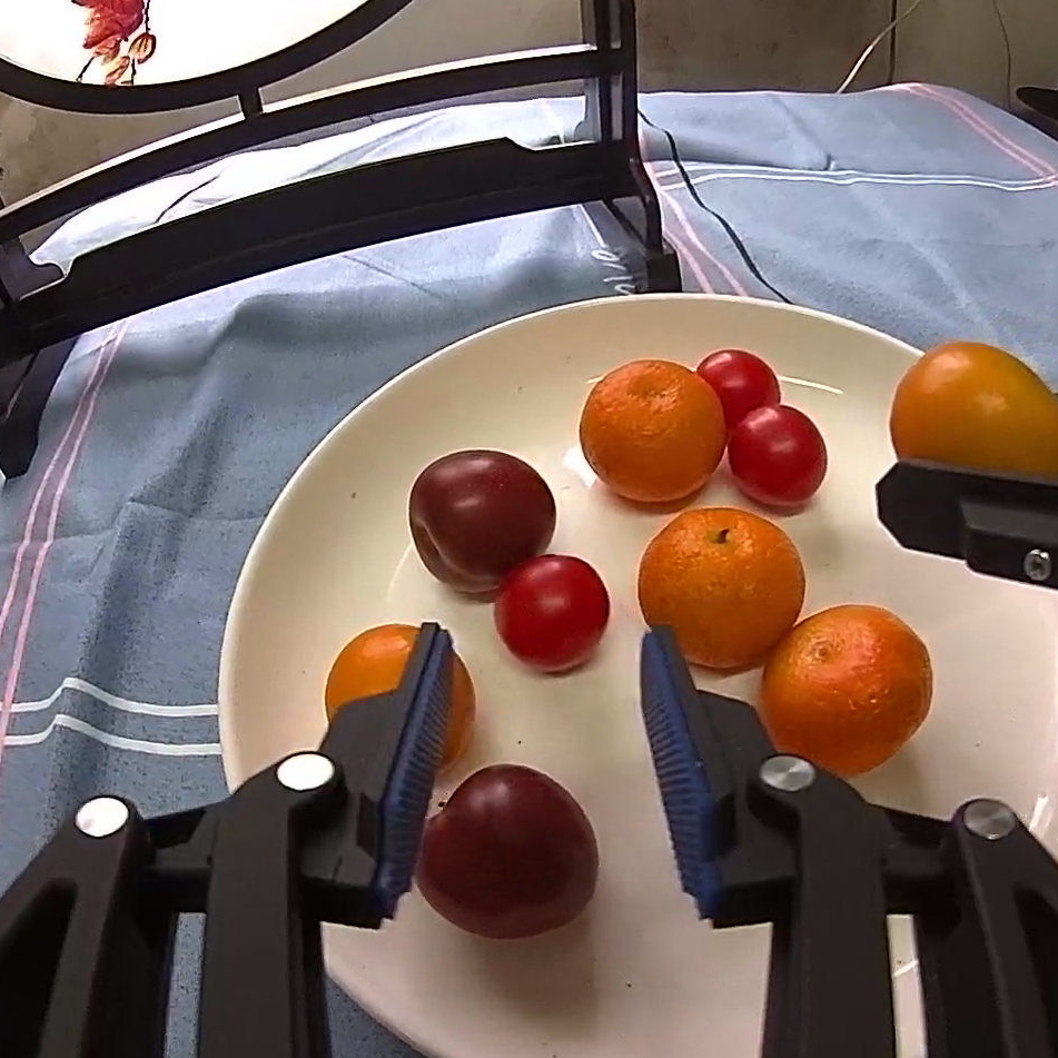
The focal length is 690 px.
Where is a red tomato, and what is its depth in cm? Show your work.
Position in the image: (551, 610)
Edges: (525, 662), (577, 559)
Size in pixels = √((577 − 525)² + (662 − 559)²) = 115 px
Actual size ≈ 3.0 cm
Distance = focal length × actual size / size in pixels = 690 × 3.0 / 115 = 18.0 cm
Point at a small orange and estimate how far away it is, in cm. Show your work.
Position in the image: (650, 424)
Edges: (601, 378), (705, 482)
Size in pixels = √((705 − 601)² + (482 − 378)²) = 147 px
Actual size ≈ 4.5 cm
Distance = focal length × actual size / size in pixels = 690 × 4.5 / 147 = 21.1 cm
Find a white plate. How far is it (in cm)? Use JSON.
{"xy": [631, 1017], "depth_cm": 11.4}
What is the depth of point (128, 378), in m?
0.298
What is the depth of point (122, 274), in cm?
29.5
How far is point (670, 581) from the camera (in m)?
0.166
